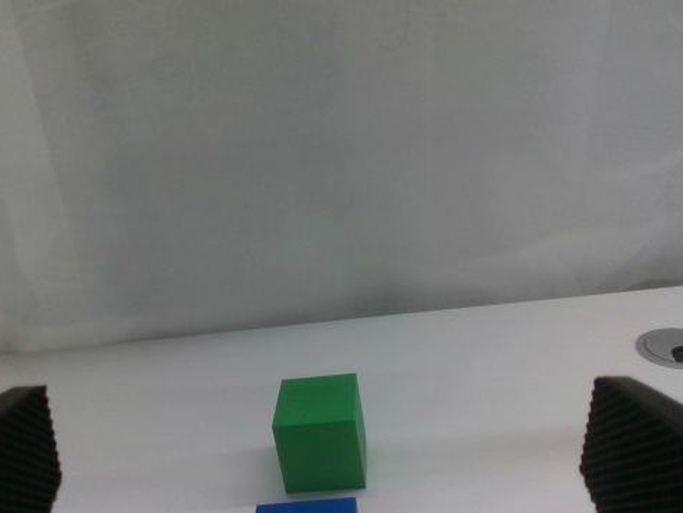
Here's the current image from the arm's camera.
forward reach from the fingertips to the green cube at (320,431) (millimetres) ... 216
